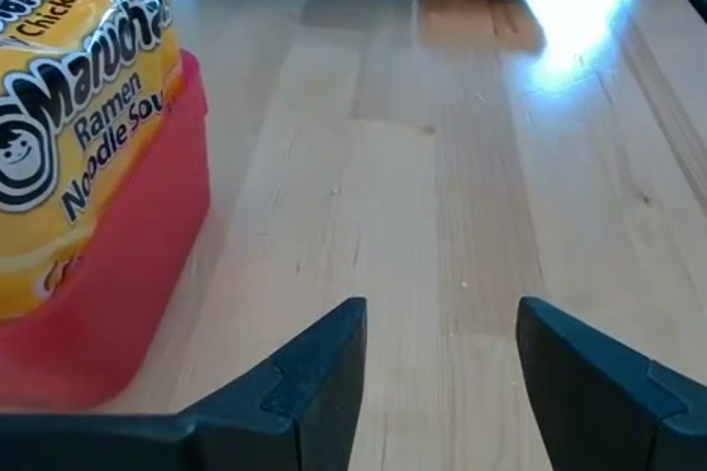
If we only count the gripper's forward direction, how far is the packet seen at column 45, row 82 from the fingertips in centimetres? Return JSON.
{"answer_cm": 2.2}
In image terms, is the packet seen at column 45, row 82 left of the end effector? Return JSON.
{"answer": true}
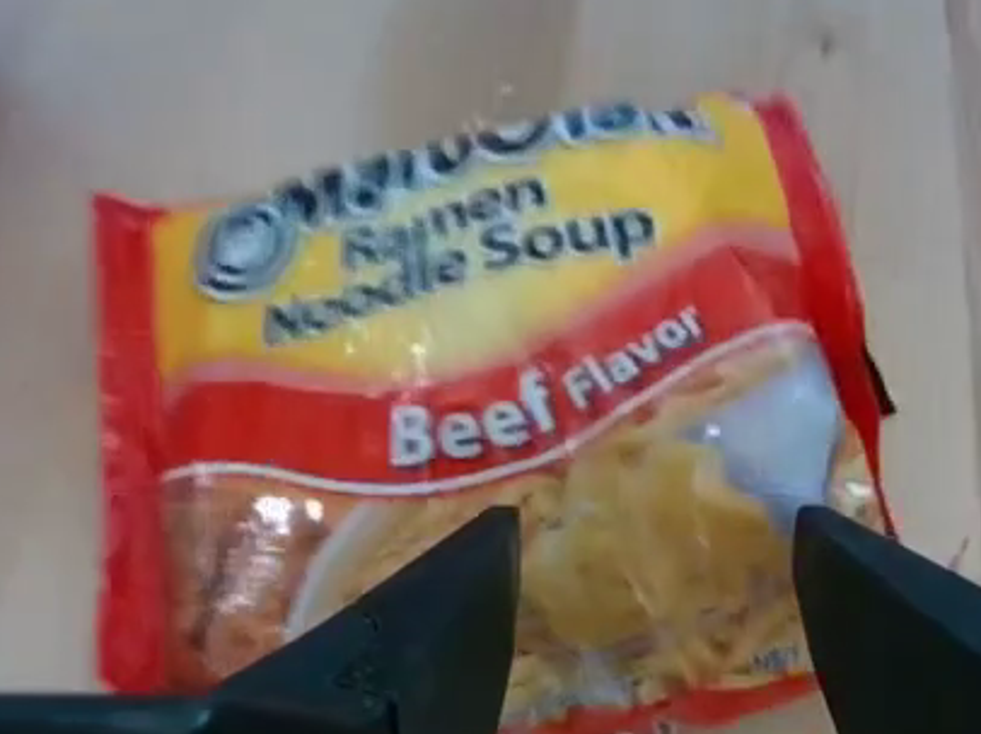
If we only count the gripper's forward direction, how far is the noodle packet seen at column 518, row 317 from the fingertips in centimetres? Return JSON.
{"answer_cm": 2.5}
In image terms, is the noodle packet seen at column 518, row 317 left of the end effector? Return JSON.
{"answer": true}
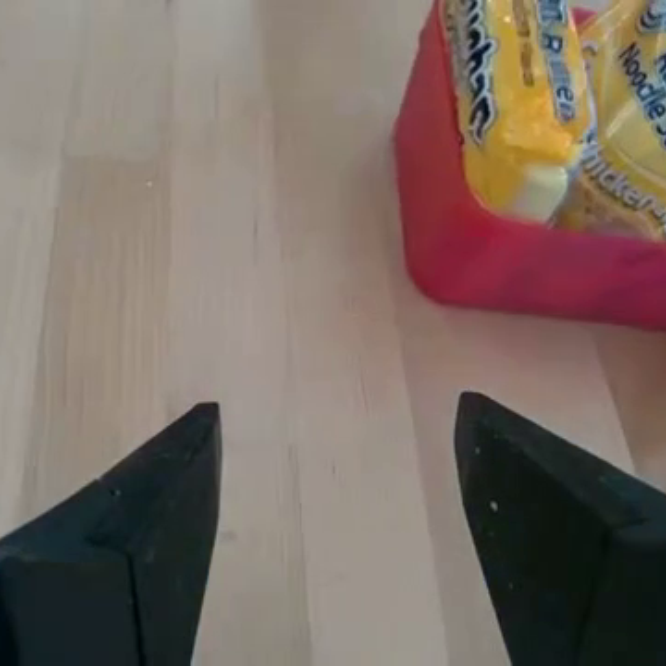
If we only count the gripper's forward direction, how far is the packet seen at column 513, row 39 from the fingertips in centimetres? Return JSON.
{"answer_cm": 10.3}
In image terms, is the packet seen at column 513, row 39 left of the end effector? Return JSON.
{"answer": false}
